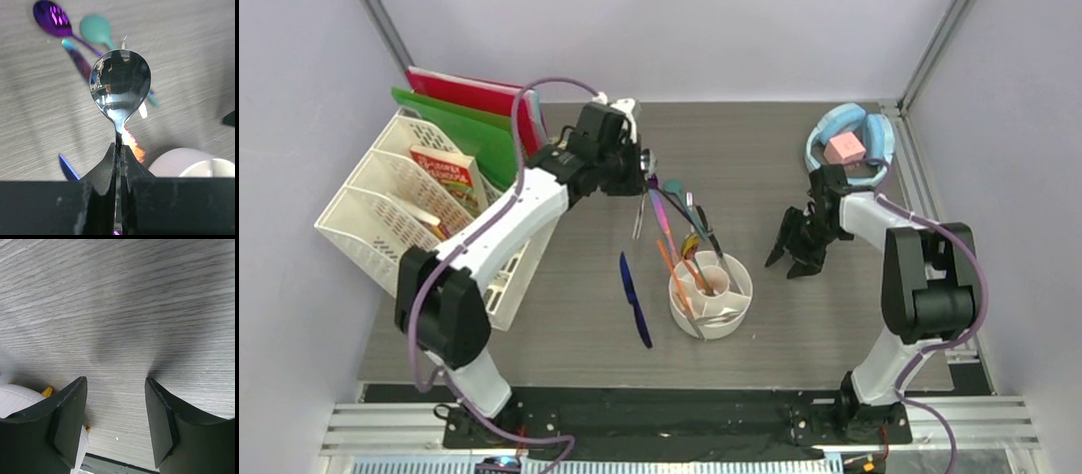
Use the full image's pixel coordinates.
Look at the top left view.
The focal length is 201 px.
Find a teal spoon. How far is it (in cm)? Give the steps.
Pixel: (96, 28)
Endpoints: (80, 23), (111, 34)
Size in pixels = √((111 - 80)² + (34 - 23)²) = 33 px
True size ≈ 4.8 cm
Depth = focal length · true size / size in pixels = 201 · 4.8 / 33 = 29.2 cm
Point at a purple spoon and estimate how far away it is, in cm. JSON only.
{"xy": [53, 17], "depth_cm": 25.5}
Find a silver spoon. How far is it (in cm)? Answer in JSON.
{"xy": [120, 86], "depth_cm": 12.5}
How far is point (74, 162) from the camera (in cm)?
31.0
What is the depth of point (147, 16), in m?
0.320
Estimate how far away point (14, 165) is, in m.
0.282
